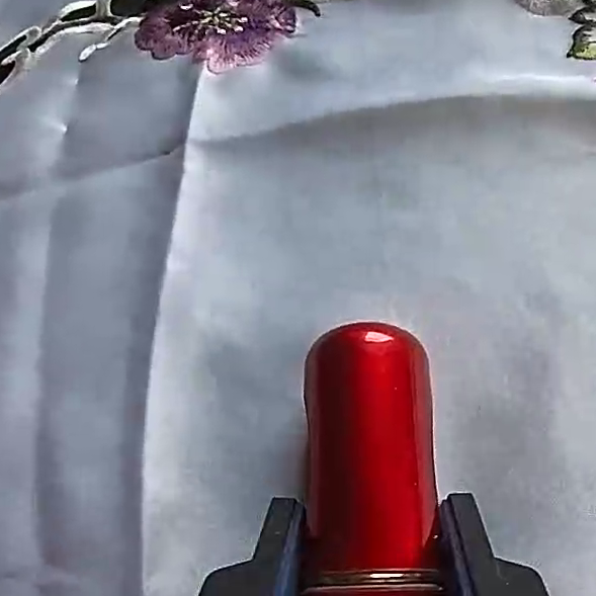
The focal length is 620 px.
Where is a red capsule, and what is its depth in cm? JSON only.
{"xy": [370, 518], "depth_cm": 10.4}
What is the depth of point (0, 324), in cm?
15.4
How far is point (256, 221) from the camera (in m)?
0.154
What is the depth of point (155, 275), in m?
0.152
